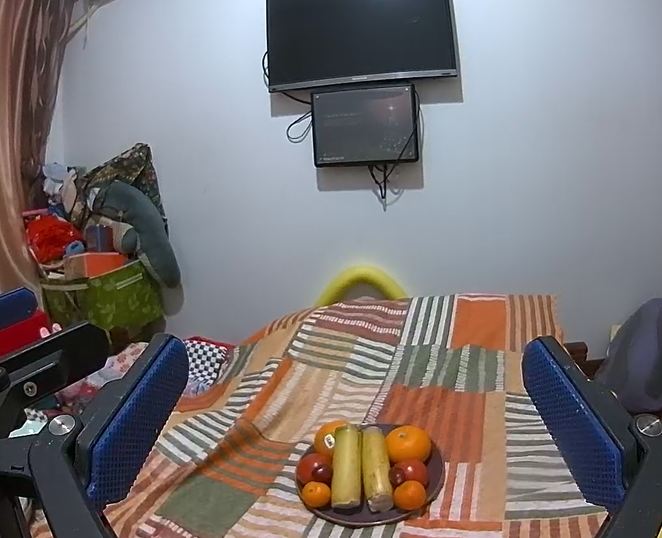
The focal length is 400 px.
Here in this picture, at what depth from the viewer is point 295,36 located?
1365 millimetres

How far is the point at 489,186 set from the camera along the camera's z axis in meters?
1.419

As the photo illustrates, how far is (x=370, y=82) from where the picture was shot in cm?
137.4

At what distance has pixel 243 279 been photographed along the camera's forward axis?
1767mm

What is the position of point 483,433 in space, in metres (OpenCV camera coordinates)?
(0.220, 0.248, 0.526)

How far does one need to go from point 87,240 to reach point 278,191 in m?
0.908

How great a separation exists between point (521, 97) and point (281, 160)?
3.267 ft

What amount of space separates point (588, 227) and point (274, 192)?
130.2 cm

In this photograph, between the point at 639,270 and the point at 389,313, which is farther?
the point at 639,270

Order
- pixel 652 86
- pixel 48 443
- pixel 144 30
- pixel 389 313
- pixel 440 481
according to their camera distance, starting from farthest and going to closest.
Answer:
1. pixel 144 30
2. pixel 652 86
3. pixel 389 313
4. pixel 440 481
5. pixel 48 443

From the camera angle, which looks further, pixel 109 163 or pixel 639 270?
pixel 109 163

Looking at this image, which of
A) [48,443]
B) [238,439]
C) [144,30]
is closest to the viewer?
[48,443]

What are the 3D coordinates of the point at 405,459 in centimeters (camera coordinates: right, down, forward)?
(9.1, 24.4, 46.1)

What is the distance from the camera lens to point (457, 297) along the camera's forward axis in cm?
91.8

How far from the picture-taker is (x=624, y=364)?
1208 millimetres

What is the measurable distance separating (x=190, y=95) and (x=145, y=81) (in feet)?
0.989

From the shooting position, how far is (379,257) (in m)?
1.593

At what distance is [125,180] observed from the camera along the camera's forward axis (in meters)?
1.647

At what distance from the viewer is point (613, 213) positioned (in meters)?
1.313

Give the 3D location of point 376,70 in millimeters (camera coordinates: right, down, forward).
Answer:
(163, -726, 1334)

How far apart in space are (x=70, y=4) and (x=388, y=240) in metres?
2.277

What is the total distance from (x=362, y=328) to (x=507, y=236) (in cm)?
91.7

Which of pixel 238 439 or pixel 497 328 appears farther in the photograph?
pixel 497 328
